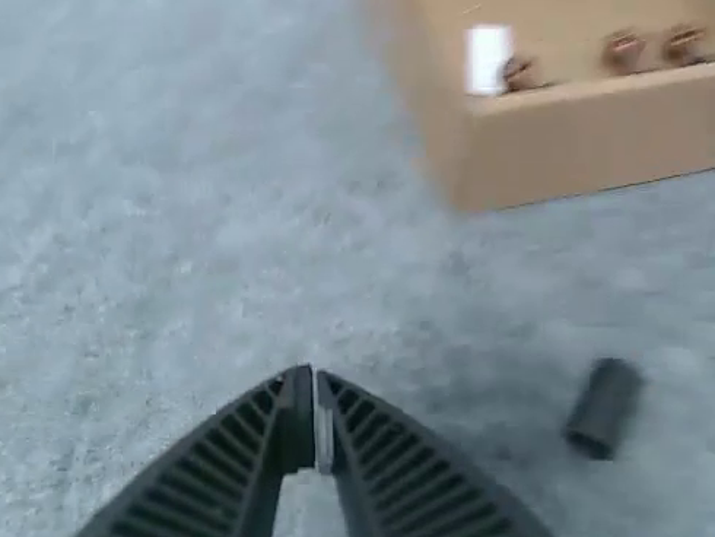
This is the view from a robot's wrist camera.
- How far away does the surface at (x=32, y=18) sit from the point where this was shot, in meters?
- roughly 0.298 m
- Would you say the surface at (x=15, y=453) or the surface at (x=169, y=197) is farther from the camera?
- the surface at (x=169, y=197)
- Estimate the true distance between the surface at (x=169, y=197) and the surface at (x=126, y=187). Answer in meters.
- roughly 0.018 m
- Which is at less depth: the surface at (x=126, y=187) or the surface at (x=193, y=374)?
- the surface at (x=193, y=374)
- I'd like to know the distance between the surface at (x=578, y=403) and the surface at (x=193, y=374). Answer in meters.
- roughly 0.131 m
- Report the depth value at the surface at (x=578, y=403). Answer in meters.
- roughly 0.228 m
- How far into the scene is the surface at (x=450, y=412), counting from the camera, in meters?
- roughly 0.221 m
